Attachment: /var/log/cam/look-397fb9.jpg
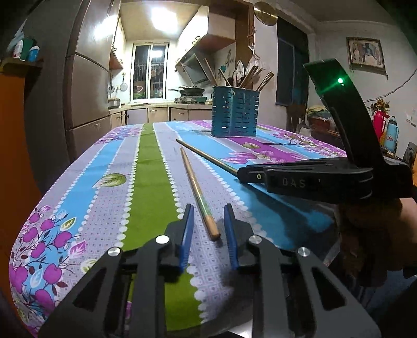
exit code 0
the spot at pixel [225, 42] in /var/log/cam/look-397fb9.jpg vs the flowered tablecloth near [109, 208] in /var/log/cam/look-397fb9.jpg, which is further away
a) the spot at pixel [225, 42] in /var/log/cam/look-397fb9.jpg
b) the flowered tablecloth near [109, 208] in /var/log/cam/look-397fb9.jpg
a
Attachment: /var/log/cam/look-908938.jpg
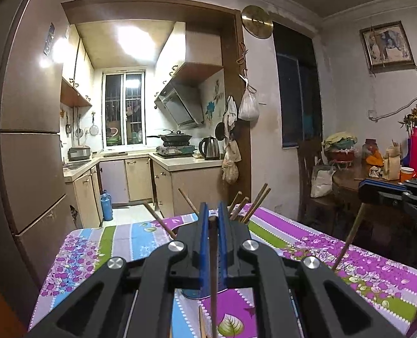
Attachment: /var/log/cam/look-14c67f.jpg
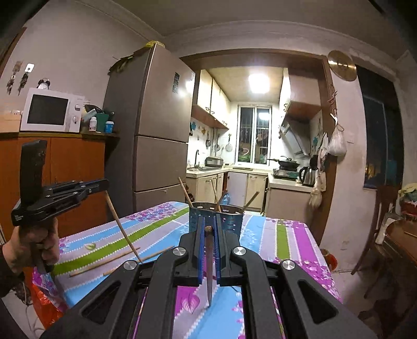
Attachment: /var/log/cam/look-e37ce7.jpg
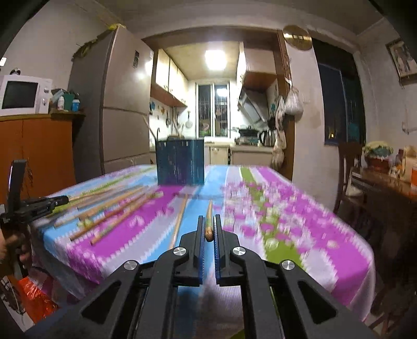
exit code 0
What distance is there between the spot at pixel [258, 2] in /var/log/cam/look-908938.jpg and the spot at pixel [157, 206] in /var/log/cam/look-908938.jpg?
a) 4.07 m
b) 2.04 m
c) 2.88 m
c
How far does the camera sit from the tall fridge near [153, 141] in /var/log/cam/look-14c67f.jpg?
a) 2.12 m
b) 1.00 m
b
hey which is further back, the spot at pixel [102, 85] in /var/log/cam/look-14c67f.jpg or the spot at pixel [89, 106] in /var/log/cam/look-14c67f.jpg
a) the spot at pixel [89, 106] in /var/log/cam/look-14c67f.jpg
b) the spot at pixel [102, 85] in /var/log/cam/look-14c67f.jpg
b
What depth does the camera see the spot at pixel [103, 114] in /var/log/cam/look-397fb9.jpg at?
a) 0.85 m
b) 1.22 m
a
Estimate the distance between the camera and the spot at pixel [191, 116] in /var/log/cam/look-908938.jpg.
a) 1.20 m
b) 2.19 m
b
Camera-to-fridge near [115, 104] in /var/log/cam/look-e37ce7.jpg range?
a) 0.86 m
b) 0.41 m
a
